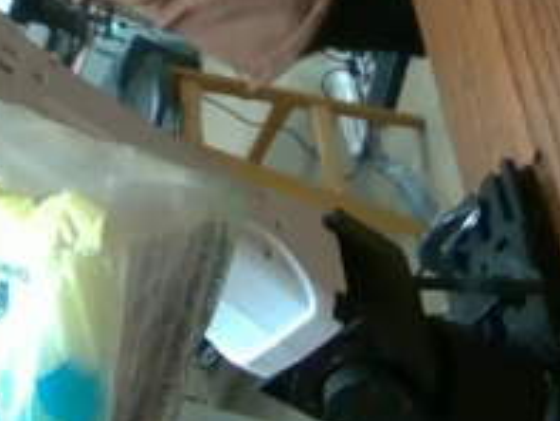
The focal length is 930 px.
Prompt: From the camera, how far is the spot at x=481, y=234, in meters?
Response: 0.575 m

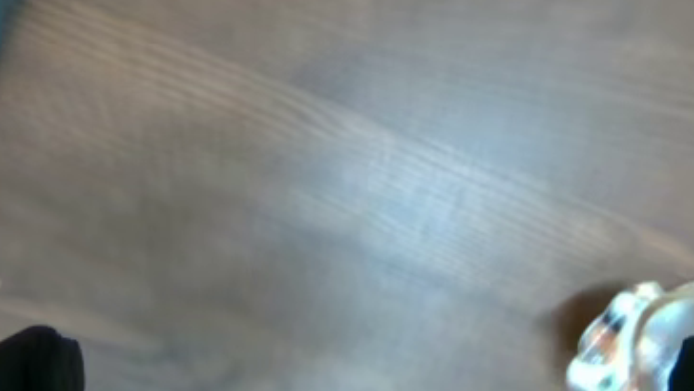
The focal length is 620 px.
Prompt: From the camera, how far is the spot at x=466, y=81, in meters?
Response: 0.377 m

